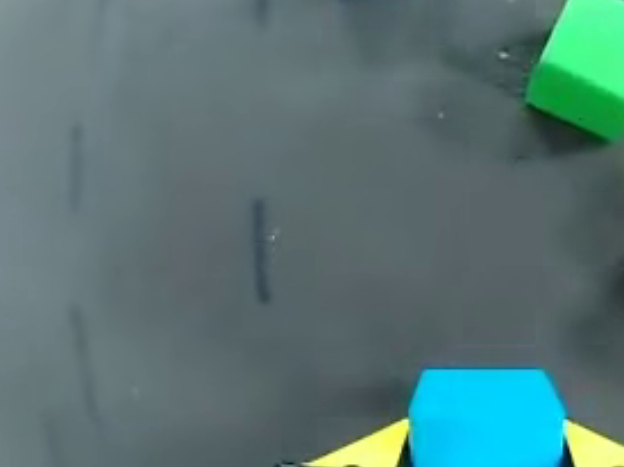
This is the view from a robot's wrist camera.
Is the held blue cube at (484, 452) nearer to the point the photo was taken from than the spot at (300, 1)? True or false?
true
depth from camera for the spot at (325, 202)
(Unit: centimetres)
Looks like 14.3 cm.
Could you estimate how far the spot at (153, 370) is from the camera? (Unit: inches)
The camera is 6.2 in from the spot at (153, 370).
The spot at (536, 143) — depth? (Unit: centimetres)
Maybe 12.6 cm.
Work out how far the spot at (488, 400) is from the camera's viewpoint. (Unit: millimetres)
That's 90 mm.
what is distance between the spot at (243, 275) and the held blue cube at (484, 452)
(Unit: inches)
Around 3.6 in.
